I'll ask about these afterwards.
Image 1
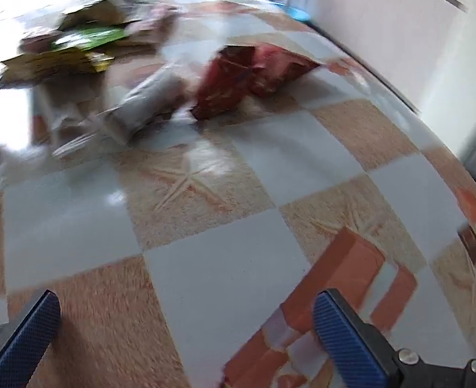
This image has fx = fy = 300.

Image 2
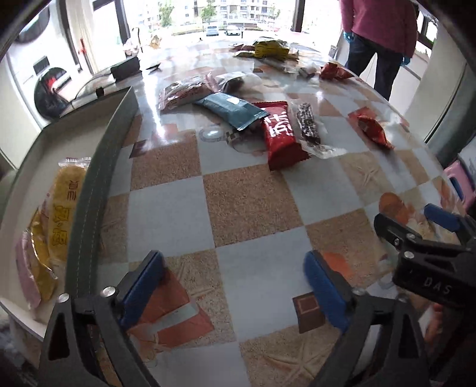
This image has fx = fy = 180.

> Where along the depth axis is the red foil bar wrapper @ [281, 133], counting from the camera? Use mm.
145 mm.
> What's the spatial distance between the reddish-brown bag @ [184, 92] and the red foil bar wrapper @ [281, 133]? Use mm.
140 mm.
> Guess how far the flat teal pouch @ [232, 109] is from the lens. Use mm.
169 mm.
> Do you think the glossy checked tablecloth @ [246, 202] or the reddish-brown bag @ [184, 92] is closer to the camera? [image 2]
The glossy checked tablecloth.
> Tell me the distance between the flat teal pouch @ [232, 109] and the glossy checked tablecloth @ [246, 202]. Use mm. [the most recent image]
101 mm.
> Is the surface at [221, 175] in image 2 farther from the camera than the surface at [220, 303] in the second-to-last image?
Yes.
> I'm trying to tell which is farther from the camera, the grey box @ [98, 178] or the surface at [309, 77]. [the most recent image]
The surface at [309, 77].
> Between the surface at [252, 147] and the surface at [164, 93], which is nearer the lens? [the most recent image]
The surface at [252, 147].
